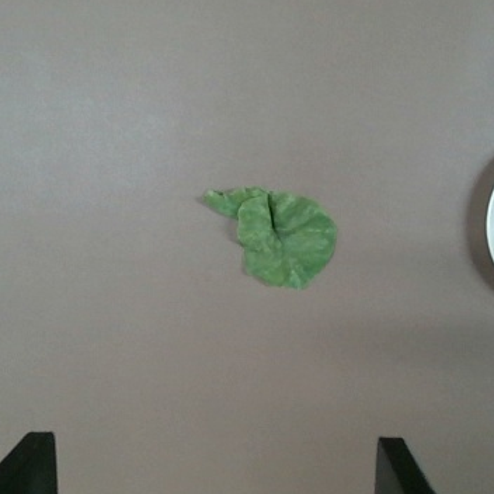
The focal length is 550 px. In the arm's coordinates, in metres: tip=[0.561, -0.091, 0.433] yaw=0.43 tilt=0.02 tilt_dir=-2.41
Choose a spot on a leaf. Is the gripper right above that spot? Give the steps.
Leaf: at (285, 232)
Where the gripper would land: (251, 277)
Error right in the picture ≈ 0.037 m
Error up in the picture ≈ 0.050 m
Picture right, in the arm's axes = (cos(yaw), sin(yaw)) = (cos(0.43), sin(0.43)) = (0.909, 0.417)
Picture up, in the arm's axes = (-sin(yaw), cos(yaw)) = (-0.417, 0.909)
Move = error right × picture right + error up × picture up = 0.037 × (0.909, 0.417) + 0.050 × (-0.417, 0.909) = (0.013, 0.061) m
Target = tip + move = (0.561, -0.091) + (0.013, 0.061) = (0.574, -0.030) m
Length of the move = √(0.013² + 0.061²) = 0.062 m
Lined up (within 0.02 m)? 0.062 ≥ 0.02, so no
